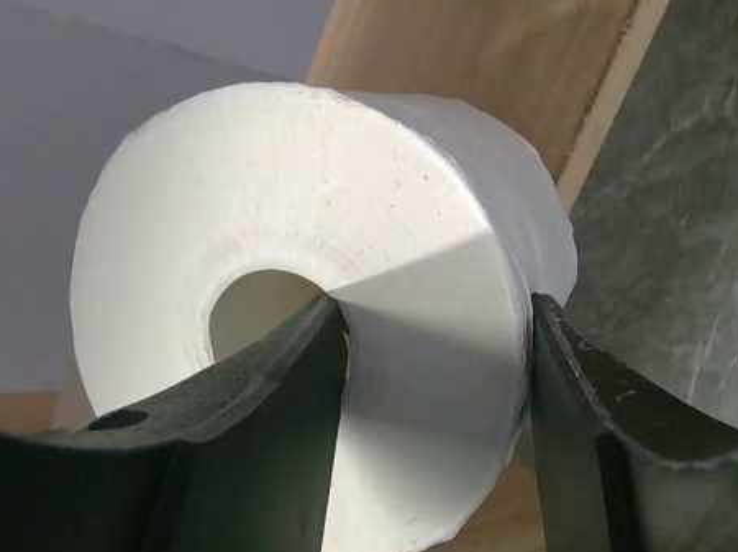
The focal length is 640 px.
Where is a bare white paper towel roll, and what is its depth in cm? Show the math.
Location: (409, 205)
Endpoints: (122, 145), (517, 419)
Apparent size = √((517 − 122)² + (419 − 145)²) = 481 px
Actual size ≈ 10.2 cm
Distance from the camera = focal length × actual size / apparent size = 640 × 10.2 / 481 = 13.6 cm
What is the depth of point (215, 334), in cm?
14.2
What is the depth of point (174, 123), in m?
0.134
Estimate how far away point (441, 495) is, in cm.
13.5
